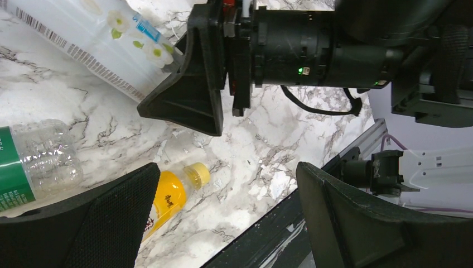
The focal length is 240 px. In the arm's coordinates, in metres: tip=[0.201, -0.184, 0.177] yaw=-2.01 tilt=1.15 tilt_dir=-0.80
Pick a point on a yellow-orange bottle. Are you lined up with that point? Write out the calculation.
Yellow-orange bottle: at (179, 185)
Going straight down, the gripper lands at: (140, 170)
Offset right in the image: about 0.028 m
Offset up in the image: about -0.017 m
Image right, in the arm's axes = (cos(yaw), sin(yaw)) = (cos(-2.01), sin(-2.01)) = (-0.425, -0.905)
Image up, in the arm's axes = (-sin(yaw), cos(yaw)) = (0.905, -0.425)
Move = offset right * image right + offset up * image up = 0.028 * (-0.425, -0.905) + (-0.017) * (0.905, -0.425) = (-0.027, -0.018) m
Goal = tip + move = (0.201, -0.184) + (-0.027, -0.018) = (0.174, -0.202) m
Distance to move = sqrt((-0.027)^2 + (-0.018)^2) = 0.032 m
Lined up (within 0.02 m)? 0.032 >= 0.02, so no
